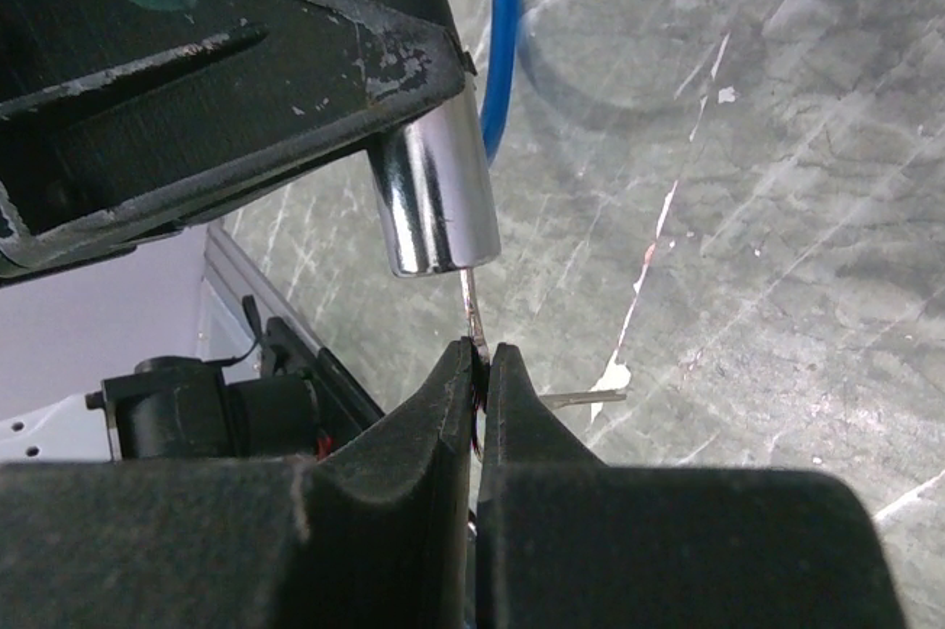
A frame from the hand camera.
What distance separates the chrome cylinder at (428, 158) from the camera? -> 12.4 cm
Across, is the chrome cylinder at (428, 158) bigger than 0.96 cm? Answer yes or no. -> Yes
